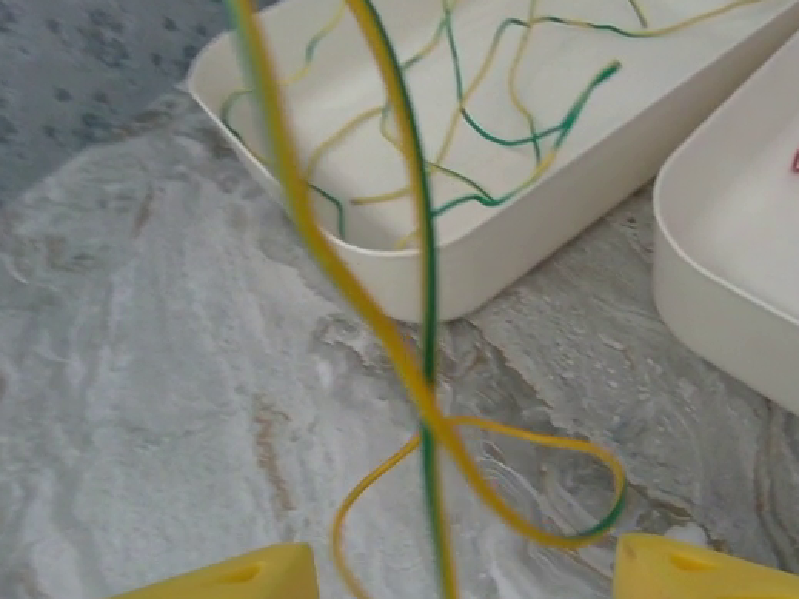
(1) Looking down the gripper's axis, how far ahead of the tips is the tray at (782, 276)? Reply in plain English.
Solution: 0.229 m in the pointing direction.
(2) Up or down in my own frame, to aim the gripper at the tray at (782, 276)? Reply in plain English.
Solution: Go down.
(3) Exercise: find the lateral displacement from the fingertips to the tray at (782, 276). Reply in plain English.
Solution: Approximately 0.171 m to the right.
